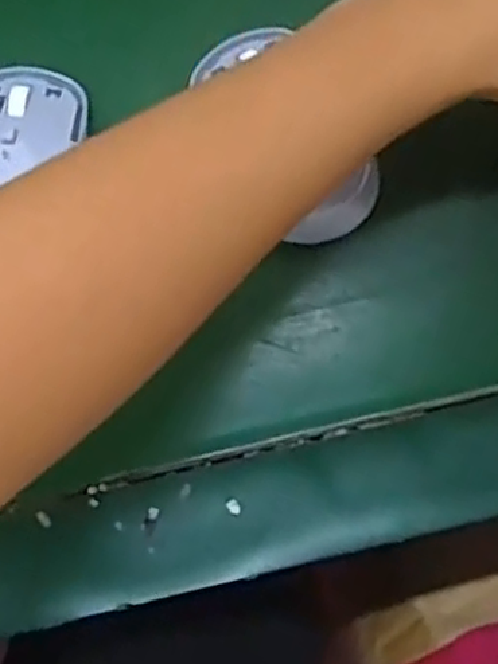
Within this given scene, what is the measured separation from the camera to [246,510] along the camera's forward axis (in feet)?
1.308

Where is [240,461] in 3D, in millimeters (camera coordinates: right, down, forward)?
(-4, 56, 406)

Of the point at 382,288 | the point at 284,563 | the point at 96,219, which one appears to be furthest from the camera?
the point at 382,288

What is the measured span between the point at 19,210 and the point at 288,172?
0.085 metres

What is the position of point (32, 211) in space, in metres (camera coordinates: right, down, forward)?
(-0.061, -0.034, 0.263)

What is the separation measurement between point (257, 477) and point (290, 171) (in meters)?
0.155

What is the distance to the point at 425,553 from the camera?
27.61 inches

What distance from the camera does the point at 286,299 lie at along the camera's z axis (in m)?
0.425

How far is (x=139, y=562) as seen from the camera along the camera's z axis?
39.7cm

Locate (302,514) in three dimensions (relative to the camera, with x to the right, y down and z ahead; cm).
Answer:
(2.2, 7.6, 39.4)

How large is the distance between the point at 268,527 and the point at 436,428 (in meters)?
0.084

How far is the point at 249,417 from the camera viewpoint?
41.8 centimetres

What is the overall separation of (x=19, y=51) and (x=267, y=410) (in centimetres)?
21.0

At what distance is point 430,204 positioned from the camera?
0.429 m

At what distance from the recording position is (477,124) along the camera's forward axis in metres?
0.426

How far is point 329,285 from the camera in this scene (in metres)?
0.430

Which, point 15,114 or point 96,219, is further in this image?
point 15,114

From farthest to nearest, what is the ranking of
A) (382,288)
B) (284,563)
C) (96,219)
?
(382,288), (284,563), (96,219)

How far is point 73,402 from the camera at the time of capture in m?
0.271

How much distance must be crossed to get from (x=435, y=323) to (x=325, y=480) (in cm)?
9.0

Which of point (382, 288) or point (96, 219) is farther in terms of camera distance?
point (382, 288)

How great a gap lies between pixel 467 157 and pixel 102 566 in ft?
0.789
